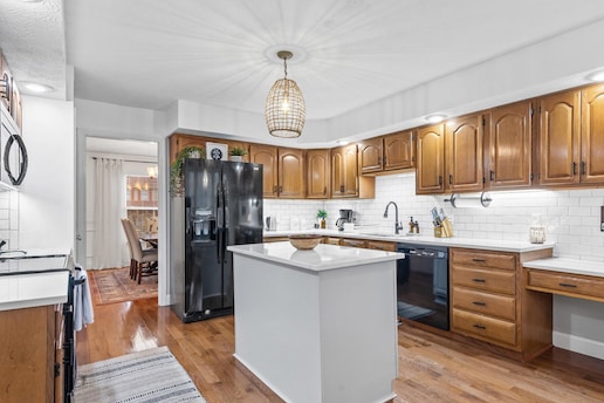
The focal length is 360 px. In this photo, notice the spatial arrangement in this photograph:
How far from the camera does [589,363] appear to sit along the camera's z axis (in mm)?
2711

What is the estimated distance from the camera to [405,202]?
462 centimetres

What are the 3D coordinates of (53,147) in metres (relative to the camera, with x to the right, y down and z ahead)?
(-2.23, -0.48, 3.36)

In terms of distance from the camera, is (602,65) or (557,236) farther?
(557,236)

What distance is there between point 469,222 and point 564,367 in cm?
160

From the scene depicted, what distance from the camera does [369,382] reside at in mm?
2167

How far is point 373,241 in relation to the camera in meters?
4.19

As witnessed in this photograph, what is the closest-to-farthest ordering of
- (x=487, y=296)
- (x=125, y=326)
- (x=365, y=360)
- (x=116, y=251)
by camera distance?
(x=365, y=360)
(x=487, y=296)
(x=125, y=326)
(x=116, y=251)

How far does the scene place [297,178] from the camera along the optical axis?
18.0 ft

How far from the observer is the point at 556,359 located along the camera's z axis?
2832 mm

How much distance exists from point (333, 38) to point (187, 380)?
274cm

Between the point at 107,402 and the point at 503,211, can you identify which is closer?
the point at 107,402

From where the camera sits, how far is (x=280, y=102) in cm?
272

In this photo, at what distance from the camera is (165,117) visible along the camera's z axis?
4.69 m

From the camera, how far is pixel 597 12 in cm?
235

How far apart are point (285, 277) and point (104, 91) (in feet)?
10.3

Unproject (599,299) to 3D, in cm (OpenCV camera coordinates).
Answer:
(211, 69, 242)

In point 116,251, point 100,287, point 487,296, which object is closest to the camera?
point 487,296

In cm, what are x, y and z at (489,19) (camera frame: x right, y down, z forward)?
(129, -124, 246)

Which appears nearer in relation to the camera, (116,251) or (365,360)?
(365,360)

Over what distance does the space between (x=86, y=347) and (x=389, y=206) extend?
3733 millimetres

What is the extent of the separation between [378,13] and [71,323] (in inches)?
103

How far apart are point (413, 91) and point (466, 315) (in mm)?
2327
